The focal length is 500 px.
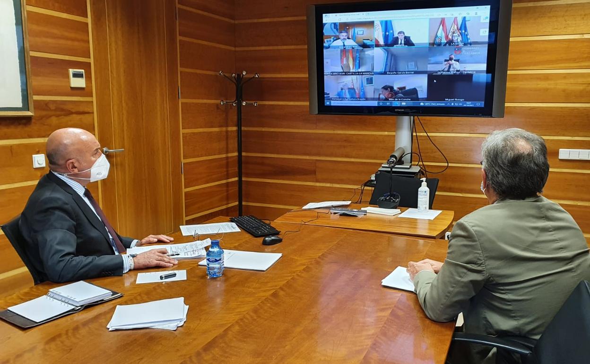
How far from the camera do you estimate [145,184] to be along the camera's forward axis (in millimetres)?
4273

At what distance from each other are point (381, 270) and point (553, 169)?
9.22 ft

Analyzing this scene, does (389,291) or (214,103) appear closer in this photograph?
(389,291)

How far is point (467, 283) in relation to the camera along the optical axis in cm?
160

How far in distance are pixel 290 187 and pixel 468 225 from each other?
3.64 m

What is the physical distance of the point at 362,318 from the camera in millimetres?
1626

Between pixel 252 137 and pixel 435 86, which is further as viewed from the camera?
pixel 252 137

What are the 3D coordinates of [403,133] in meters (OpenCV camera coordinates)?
(0.86, -0.38, 3.92)

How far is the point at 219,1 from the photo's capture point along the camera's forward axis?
4.95m

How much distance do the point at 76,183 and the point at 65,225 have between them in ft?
0.98

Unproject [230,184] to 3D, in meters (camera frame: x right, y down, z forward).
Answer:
(-0.68, 0.03, 5.29)

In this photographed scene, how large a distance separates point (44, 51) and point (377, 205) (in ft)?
8.15

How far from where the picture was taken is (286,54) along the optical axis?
4.99 meters

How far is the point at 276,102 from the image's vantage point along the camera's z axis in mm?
5105

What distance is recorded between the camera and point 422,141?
180 inches

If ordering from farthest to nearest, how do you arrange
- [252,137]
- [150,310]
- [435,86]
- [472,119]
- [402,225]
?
[252,137], [472,119], [435,86], [402,225], [150,310]

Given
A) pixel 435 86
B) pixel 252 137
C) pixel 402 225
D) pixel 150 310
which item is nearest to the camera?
pixel 150 310

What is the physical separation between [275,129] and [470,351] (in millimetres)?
3687

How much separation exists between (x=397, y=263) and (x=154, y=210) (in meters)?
2.81

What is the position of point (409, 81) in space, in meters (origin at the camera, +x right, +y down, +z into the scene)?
(0.87, -0.76, 3.79)

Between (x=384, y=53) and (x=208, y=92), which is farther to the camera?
(x=208, y=92)

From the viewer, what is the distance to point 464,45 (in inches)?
141

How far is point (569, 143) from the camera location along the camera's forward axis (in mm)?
4117
